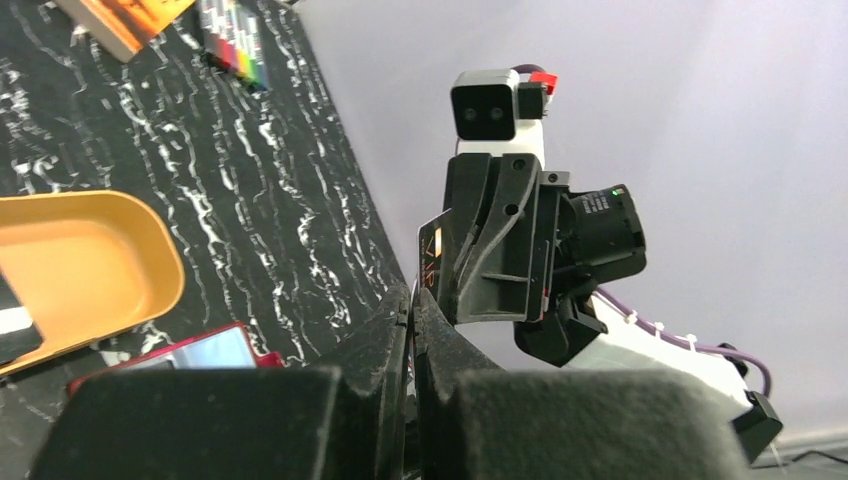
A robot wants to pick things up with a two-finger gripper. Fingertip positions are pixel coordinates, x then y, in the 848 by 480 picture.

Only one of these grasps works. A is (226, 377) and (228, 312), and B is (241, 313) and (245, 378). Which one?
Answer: A

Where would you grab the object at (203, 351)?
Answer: [[211, 311], [215, 381]]

